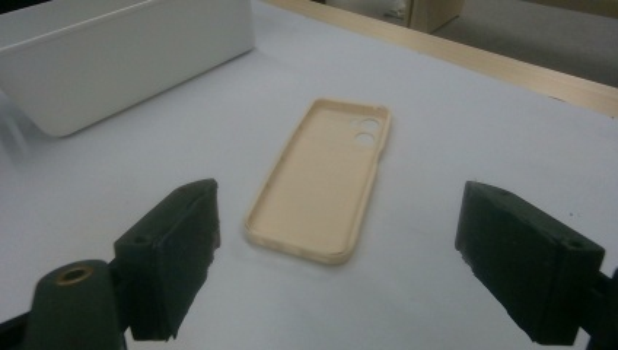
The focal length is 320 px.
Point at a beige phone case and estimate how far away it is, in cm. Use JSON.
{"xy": [303, 219], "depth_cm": 23.6}
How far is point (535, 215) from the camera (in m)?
0.075
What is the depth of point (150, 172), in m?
0.281
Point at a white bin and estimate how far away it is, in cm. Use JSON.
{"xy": [95, 54], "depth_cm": 30.0}
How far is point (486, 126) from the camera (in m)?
0.291
